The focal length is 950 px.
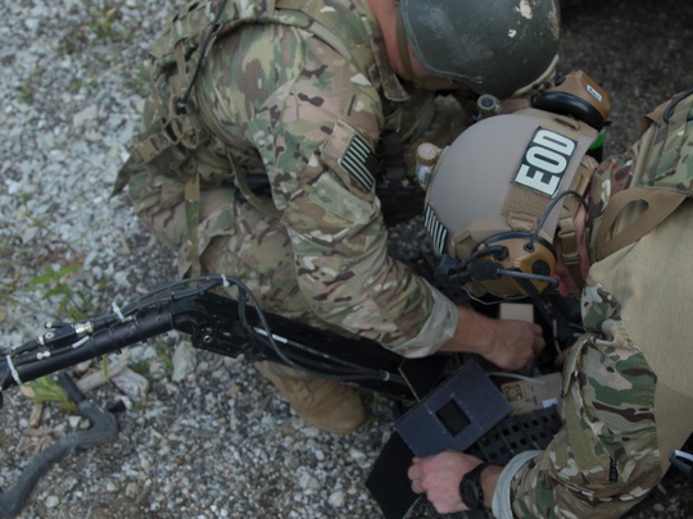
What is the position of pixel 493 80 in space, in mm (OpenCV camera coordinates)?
(372, -452, 2418)

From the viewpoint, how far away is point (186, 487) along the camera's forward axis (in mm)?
3030

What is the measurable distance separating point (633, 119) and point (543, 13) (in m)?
1.28

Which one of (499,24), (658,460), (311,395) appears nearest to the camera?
(658,460)

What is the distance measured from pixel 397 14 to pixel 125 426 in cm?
161

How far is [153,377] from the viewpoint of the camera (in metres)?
3.28

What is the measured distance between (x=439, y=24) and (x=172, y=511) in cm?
169

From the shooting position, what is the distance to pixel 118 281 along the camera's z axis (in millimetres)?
3496

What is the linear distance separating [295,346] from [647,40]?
6.70ft

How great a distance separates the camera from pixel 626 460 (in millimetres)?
1897

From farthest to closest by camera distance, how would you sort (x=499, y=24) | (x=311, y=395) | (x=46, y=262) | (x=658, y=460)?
(x=46, y=262) → (x=311, y=395) → (x=499, y=24) → (x=658, y=460)

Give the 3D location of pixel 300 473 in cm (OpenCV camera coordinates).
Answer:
(-15, 69, 303)

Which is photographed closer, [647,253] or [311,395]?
[647,253]

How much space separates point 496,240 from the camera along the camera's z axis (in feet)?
7.11

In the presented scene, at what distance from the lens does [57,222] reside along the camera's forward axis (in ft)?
12.0

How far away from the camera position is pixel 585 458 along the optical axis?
6.46 feet

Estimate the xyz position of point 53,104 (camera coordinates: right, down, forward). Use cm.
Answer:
(-115, -61, 395)

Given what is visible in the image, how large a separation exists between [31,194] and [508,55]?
6.93ft

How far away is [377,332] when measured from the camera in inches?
101

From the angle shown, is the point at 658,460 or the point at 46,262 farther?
the point at 46,262

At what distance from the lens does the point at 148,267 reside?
351 centimetres

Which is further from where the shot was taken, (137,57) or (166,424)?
(137,57)

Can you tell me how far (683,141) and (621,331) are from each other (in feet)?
1.46
